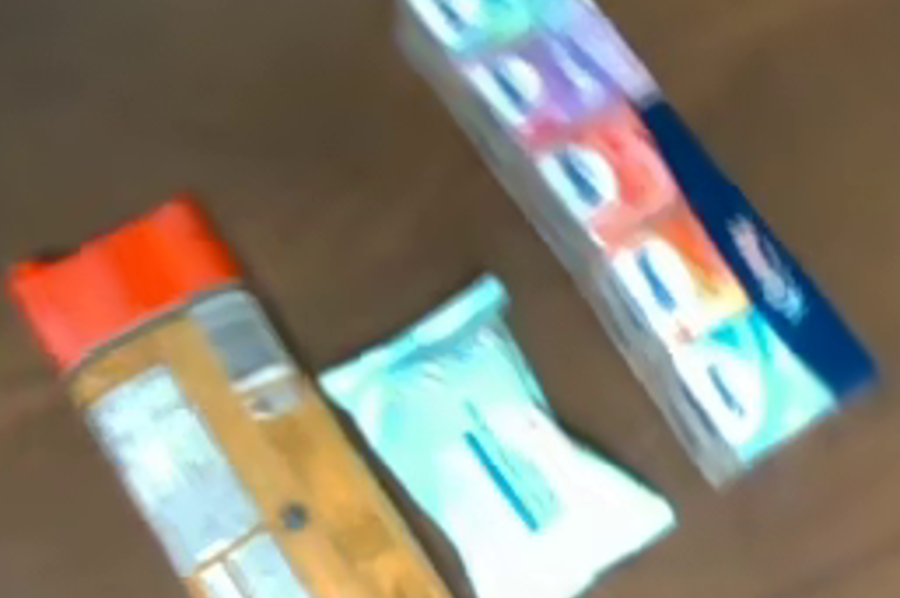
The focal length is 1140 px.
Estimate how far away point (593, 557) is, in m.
0.455
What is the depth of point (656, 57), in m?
0.577
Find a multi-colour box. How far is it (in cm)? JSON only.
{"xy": [751, 361], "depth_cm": 45.6}
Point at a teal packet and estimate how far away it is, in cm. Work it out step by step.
Position in the image: (541, 515)
Edge pixels: (414, 325), (590, 586)
Span in the image = √((590 - 414)² + (586 - 325)²) = 315 px
True span ≈ 13.2 cm
Depth = focal length × true span / span in the image = 1140 × 13.2 / 315 = 47.8 cm
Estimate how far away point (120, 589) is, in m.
0.463
